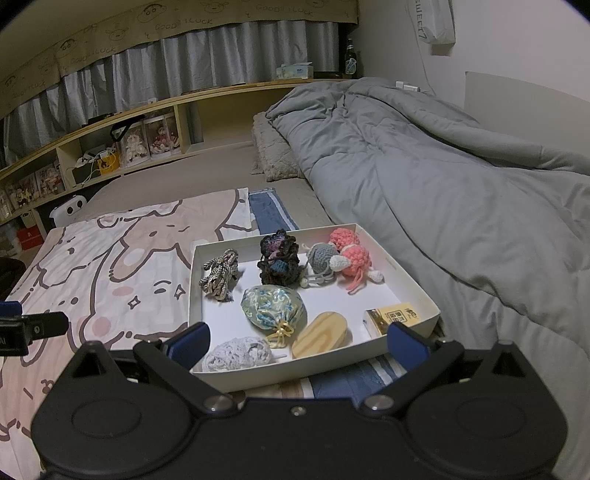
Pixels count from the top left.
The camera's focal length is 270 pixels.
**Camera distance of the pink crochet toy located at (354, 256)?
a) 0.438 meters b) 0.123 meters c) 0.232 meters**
a

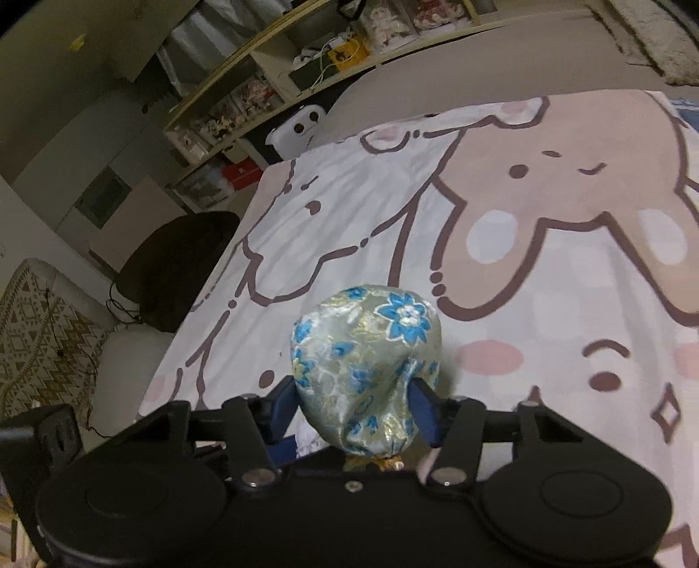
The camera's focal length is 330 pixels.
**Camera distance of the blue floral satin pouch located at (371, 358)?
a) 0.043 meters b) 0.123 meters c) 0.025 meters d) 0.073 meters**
b

